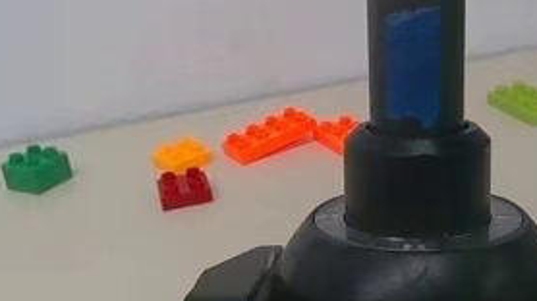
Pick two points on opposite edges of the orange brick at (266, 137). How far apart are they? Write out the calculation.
Physical size ~ 6.5 cm
Endpoints: (228, 155), (312, 117)
Size in pixels = sqrt((312 - 228)**2 + (155 - 117)**2) = 92 px
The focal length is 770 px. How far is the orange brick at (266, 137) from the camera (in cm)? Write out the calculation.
Depth = focal length * physical size / size in pixels = 770 * 6.5 / 92 = 54.4 cm
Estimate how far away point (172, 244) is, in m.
0.419
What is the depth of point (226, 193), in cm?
47.4
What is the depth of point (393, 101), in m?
0.080
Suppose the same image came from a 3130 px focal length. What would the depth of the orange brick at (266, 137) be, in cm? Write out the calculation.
Depth = focal length * physical size / size in pixels = 3130 * 6.5 / 92 = 221.1 cm
